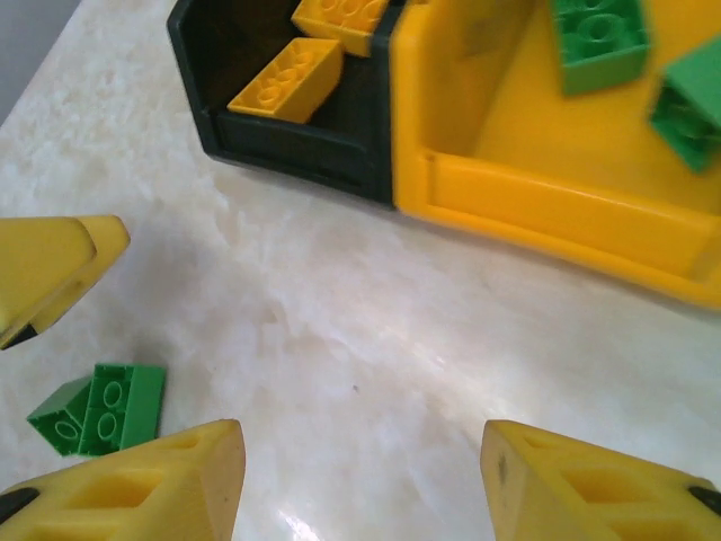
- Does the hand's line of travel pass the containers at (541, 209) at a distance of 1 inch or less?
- No
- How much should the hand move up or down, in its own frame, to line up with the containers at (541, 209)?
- Move the gripper 2.8 centimetres up.
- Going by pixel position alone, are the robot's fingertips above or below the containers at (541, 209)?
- In the picture, the robot's fingertips are below the containers at (541, 209).
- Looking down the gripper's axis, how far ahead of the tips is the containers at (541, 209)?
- Something like 7.5 centimetres.
